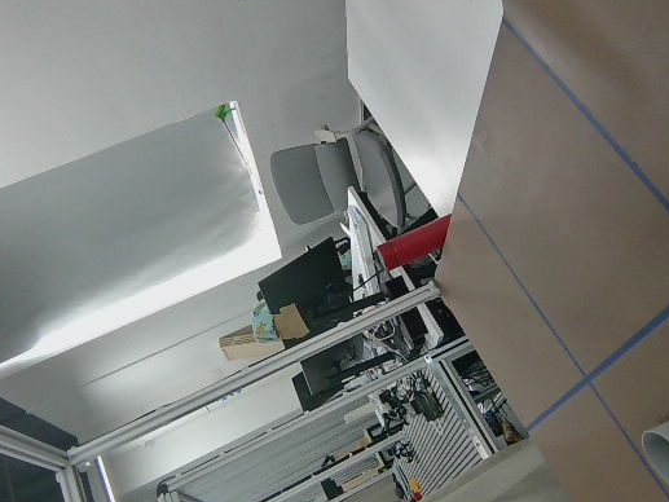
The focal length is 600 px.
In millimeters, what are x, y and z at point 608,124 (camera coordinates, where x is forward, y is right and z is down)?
(653, 305, -140)

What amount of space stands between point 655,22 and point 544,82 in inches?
7.69

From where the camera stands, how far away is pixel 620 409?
0.88 metres

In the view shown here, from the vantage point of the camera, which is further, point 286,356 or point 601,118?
point 286,356

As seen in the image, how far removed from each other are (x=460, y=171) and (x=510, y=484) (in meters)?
0.93

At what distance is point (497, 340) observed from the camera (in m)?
1.23

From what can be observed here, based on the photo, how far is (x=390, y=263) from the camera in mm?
1350

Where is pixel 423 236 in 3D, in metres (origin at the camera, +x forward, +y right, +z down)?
(1.350, 0.203, -0.034)

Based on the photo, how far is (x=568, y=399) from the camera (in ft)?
3.37

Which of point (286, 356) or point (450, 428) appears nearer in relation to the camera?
point (286, 356)

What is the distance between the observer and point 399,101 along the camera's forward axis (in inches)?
57.98

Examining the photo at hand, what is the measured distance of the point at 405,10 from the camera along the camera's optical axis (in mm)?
1240

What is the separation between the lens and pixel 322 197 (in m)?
3.26

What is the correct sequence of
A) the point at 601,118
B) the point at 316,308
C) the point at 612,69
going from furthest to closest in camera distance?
the point at 316,308 → the point at 601,118 → the point at 612,69

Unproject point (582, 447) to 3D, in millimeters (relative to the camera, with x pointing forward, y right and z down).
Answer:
(1048, 446, 352)

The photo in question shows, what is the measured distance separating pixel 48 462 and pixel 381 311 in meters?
0.76

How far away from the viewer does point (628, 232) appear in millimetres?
697

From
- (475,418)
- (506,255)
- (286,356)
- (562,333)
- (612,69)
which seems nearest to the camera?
(612,69)

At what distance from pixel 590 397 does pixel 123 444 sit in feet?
3.19

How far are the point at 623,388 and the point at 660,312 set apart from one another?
7.67 inches

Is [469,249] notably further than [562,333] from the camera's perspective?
Yes

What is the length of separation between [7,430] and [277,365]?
532 millimetres

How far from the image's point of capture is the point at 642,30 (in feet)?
1.83
